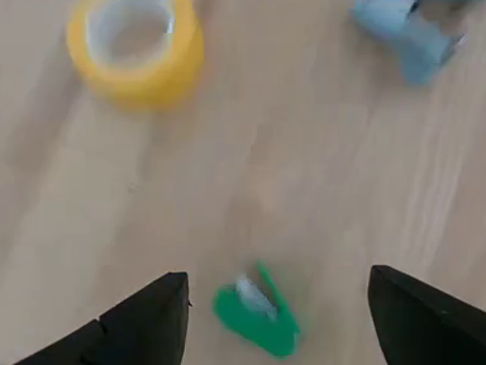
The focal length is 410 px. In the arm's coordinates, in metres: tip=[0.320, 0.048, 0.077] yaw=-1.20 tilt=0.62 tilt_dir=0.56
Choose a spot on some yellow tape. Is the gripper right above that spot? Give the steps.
Yellow tape: at (151, 83)
Going straight down, the gripper lands at: (284, 296)
Gap right in the picture ≈ -0.056 m
Gap up in the picture ≈ 0.094 m
Picture right, in the arm's axes = (cos(yaw), sin(yaw)) = (cos(-1.20), sin(-1.20)) = (0.362, -0.932)
Picture up, in the arm's axes = (-sin(yaw), cos(yaw)) = (0.932, 0.362)
Move = gap right × picture right + gap up × picture up = -0.056 × (0.362, -0.932) + 0.094 × (0.932, 0.362) = (0.067, 0.086) m
Goal = tip + move = (0.320, 0.048) + (0.067, 0.086) = (0.387, 0.134) m
Length of the move = √(0.067² + 0.086²) = 0.109 m
Lined up (within 0.02 m)? 0.109 ≥ 0.02, so no
